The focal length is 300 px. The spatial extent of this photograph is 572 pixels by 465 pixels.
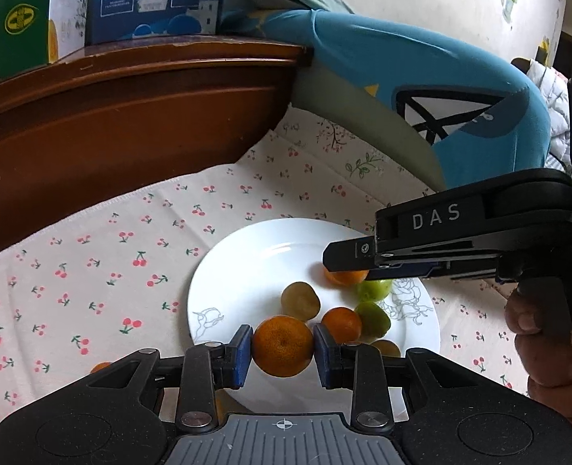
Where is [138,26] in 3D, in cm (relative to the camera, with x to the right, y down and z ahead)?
(-25.4, -36.8, 39.0)

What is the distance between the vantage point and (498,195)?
3.22 inches

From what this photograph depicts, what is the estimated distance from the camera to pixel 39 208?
0.266 meters

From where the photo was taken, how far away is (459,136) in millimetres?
234

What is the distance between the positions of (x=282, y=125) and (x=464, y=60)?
249 millimetres

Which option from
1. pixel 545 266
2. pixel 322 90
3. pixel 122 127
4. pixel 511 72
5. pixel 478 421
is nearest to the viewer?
pixel 478 421

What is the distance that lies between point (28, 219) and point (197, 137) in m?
0.238

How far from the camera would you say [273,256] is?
272mm

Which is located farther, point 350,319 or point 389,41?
point 389,41

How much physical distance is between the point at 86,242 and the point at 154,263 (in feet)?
0.262

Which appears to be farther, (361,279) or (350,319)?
(361,279)

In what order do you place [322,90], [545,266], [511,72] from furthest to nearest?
[322,90]
[511,72]
[545,266]

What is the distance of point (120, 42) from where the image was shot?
1.180 feet

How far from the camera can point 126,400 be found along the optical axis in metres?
0.059

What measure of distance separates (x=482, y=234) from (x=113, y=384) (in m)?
0.127

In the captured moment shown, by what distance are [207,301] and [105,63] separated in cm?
24.6

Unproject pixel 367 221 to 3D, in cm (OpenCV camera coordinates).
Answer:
(9.0, -1.3, 32.5)

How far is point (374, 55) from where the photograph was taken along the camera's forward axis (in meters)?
0.279

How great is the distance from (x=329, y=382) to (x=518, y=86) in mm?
270

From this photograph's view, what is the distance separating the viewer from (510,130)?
0.634 ft

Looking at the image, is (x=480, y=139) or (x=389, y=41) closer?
(x=480, y=139)

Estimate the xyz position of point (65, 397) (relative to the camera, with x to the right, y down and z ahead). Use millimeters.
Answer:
(-58, 42, 54)

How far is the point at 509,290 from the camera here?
24.5 cm
